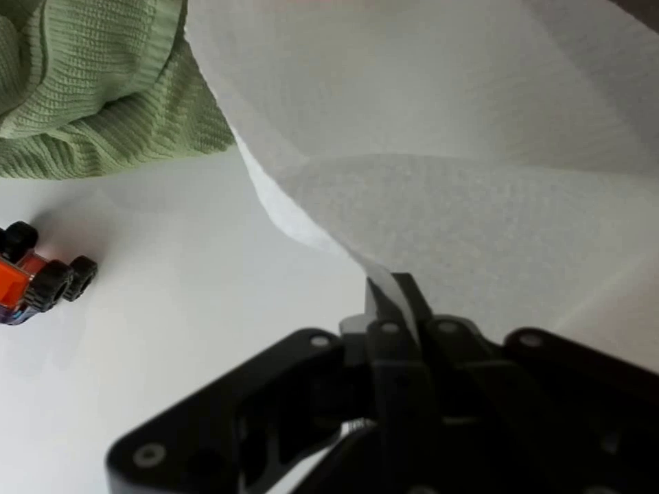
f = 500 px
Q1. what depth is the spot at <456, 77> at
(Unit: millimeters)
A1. The camera is 270 mm from the spot at <456, 77>.

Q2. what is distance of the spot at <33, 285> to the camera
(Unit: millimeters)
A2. Maybe 250 mm.

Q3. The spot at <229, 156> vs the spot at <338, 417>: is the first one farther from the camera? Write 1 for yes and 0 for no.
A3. 1

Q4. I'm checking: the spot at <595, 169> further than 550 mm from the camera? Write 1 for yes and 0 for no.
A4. 0

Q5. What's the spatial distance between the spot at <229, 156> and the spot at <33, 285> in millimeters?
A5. Close to 126 mm.

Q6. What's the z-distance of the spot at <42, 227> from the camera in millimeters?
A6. Approximately 305 mm.

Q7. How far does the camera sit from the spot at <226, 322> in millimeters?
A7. Roughly 320 mm.

